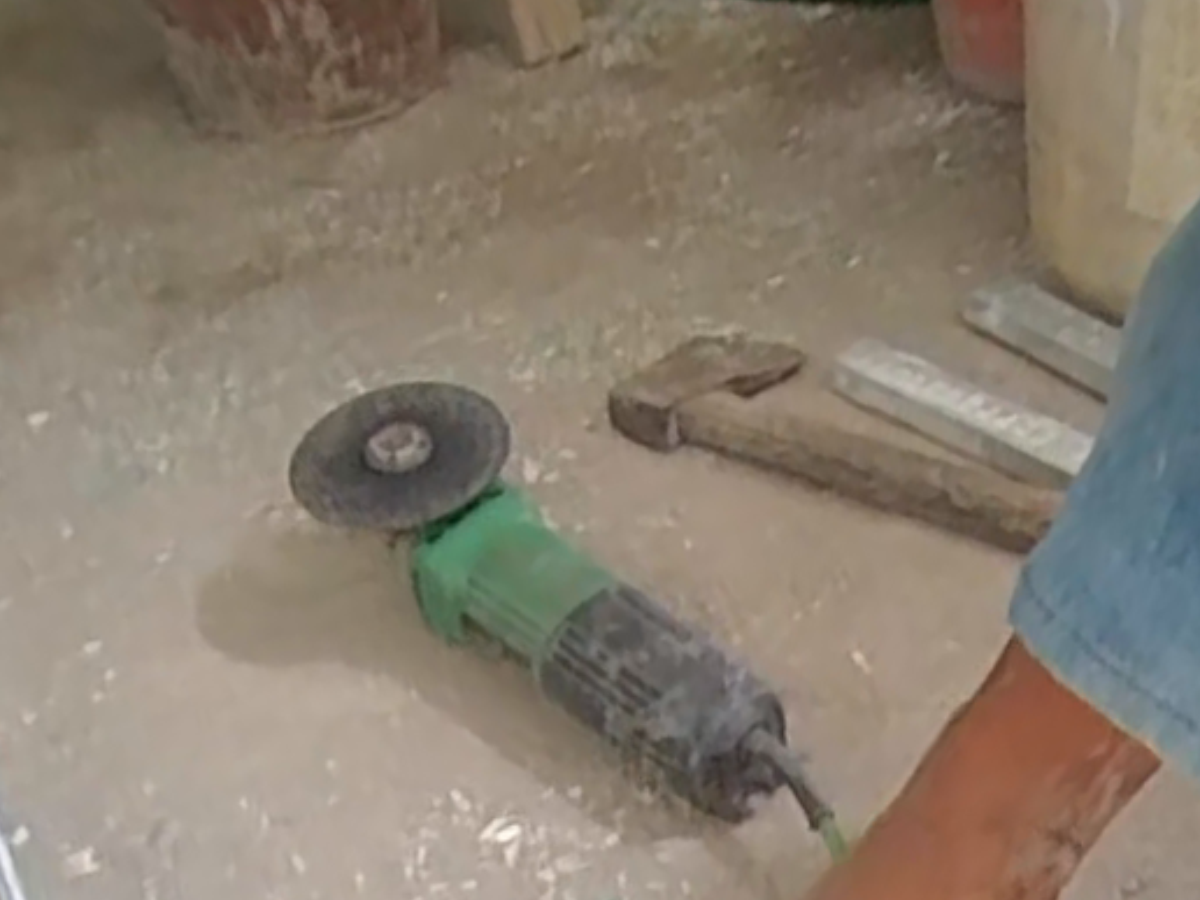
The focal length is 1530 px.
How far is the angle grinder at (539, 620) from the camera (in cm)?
67.3
